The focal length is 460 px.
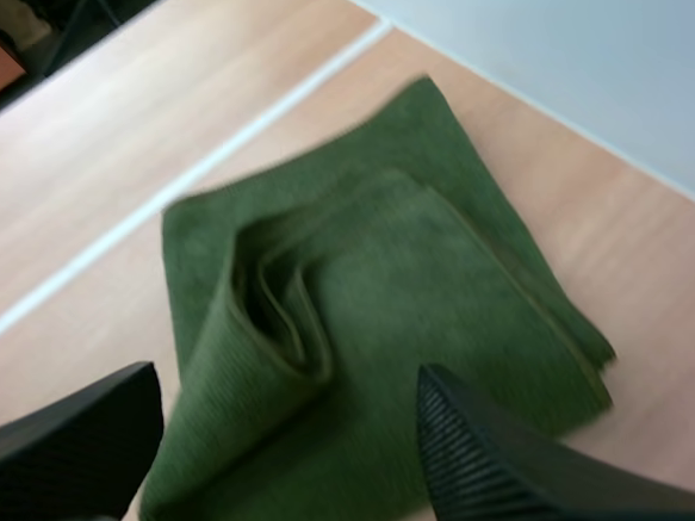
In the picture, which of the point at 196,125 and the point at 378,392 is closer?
the point at 378,392

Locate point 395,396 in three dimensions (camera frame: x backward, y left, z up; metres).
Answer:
(-0.194, -0.020, -0.057)

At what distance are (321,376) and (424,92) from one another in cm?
18.2

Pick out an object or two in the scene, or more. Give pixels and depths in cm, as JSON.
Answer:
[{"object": "towel", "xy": [409, 303], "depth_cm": 21.1}]

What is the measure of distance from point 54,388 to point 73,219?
0.122 m

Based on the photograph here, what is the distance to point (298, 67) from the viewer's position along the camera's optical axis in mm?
339

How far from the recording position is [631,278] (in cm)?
21.8

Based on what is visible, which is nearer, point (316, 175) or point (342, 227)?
point (342, 227)

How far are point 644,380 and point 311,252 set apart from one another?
16.2 centimetres

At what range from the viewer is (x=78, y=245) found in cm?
31.5

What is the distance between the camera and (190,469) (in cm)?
17.8

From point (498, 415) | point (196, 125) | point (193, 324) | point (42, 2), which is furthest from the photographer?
point (42, 2)

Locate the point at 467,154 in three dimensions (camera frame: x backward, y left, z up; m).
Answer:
(-0.255, -0.066, 0.059)

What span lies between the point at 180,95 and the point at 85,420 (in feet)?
1.085

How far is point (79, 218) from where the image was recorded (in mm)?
326

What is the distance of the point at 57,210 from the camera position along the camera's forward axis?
33.6 cm

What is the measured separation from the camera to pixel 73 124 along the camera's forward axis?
0.377 meters

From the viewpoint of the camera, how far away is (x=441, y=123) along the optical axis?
0.877 feet
